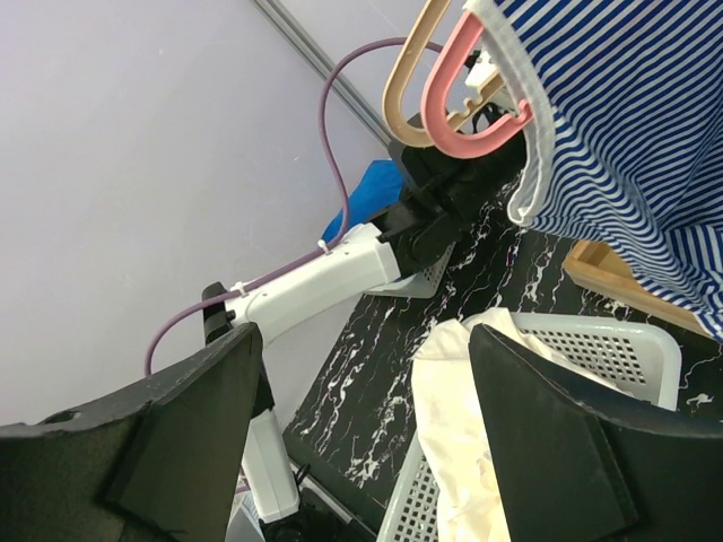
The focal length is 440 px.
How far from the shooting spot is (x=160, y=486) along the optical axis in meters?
0.079

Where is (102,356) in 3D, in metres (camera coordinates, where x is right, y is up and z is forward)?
(-0.457, -0.139, 0.760)

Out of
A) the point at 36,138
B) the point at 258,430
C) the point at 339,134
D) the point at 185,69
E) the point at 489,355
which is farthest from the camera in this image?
the point at 339,134

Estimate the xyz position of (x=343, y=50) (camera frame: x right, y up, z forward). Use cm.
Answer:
(-4.4, 45.3, 88.2)

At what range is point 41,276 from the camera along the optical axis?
0.699m

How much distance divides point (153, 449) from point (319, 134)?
94.2cm

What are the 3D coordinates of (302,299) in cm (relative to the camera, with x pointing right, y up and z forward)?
(-6.6, -2.5, 46.2)

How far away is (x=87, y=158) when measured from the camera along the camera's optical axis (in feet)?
2.354

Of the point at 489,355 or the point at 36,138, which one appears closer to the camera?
the point at 489,355

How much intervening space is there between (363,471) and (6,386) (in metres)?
0.580

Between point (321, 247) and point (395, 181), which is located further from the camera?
point (395, 181)

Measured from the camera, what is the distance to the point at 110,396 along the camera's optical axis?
0.089 meters

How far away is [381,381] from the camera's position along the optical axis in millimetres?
803

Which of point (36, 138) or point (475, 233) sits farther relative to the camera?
point (475, 233)

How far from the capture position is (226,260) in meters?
0.867

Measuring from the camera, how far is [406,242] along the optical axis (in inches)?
17.94

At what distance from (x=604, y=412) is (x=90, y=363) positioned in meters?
0.858

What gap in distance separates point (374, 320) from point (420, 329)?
0.132 metres

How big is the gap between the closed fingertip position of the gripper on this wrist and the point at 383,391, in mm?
662

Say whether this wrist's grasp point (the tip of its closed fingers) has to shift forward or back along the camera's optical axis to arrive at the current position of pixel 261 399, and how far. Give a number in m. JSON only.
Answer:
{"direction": "forward", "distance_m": 0.317}

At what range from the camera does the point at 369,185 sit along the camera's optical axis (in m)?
0.937

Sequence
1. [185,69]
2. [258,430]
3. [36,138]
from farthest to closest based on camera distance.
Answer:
[185,69], [36,138], [258,430]

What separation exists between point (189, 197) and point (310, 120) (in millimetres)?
304

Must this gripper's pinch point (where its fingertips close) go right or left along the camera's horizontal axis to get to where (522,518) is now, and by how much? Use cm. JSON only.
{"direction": "right", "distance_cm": 3.7}

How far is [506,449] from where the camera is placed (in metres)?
0.110

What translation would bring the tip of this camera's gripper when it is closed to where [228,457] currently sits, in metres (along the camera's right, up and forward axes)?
(-0.035, -0.029, -0.033)

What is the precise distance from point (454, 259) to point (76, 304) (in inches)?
26.29
